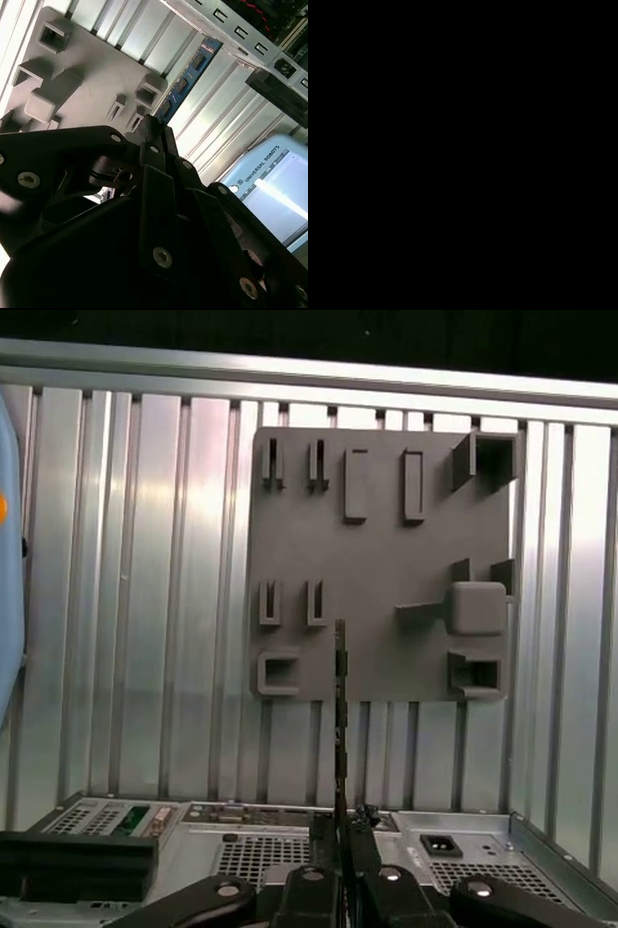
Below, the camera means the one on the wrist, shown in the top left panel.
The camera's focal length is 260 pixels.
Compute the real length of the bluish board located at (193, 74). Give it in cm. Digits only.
5.7
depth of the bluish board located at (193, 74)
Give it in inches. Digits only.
6.1
